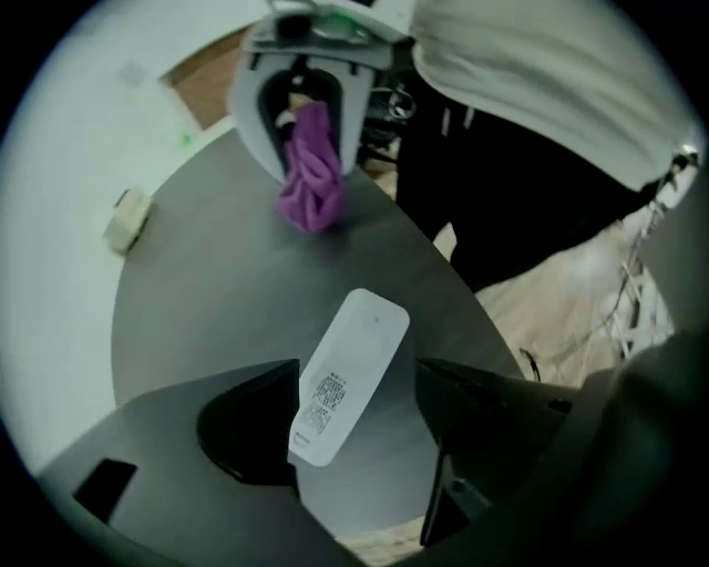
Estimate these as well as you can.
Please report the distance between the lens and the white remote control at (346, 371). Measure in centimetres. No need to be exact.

11

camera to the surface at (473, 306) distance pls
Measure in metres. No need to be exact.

0.12

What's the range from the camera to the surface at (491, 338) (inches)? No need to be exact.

4

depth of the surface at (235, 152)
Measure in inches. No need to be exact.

13

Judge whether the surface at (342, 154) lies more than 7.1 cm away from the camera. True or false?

True.

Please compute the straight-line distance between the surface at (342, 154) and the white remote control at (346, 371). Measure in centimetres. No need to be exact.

16

